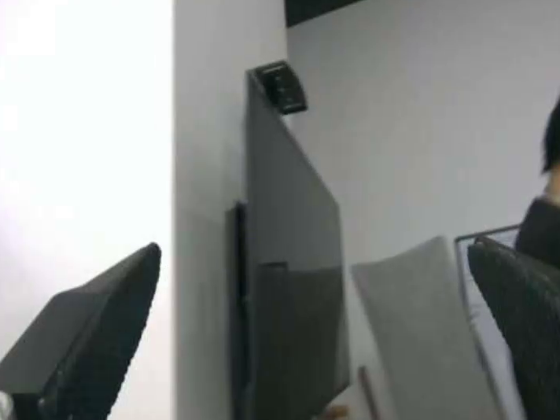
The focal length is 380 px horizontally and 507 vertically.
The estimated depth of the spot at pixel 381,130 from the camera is 296cm.
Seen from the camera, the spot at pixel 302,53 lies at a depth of 335cm.
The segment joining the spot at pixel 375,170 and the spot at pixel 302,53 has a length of 105cm.
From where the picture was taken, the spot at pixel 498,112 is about 264cm away.
